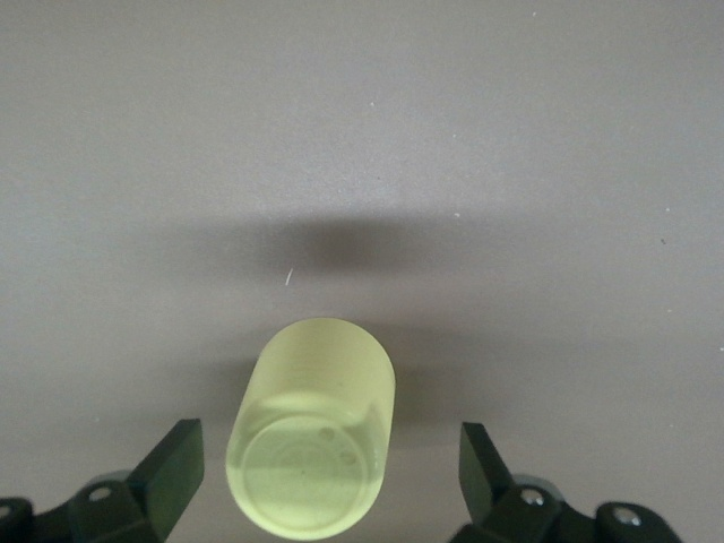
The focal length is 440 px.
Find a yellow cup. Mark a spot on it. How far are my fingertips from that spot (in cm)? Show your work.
Where the fingertips would meet: at (336, 432), depth ~ 16.4 cm
Yellow cup: at (315, 441), depth ~ 14.6 cm
Ahead = object depth - fingertip depth = 14.6 - 16.4 = -1.8 cm
Right of the fingertips ~ -0.6 cm
Down from the fingertips ~ -0.3 cm
Straight-line distance = sqrt(ahead**2 + right**2 + down**2) = sqrt((-1.8)**2 + (-0.6)**2 + (-0.3)**2) = 1.9 cm
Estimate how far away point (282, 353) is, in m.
0.18
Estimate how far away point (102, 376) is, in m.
0.23
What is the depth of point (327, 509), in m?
0.15
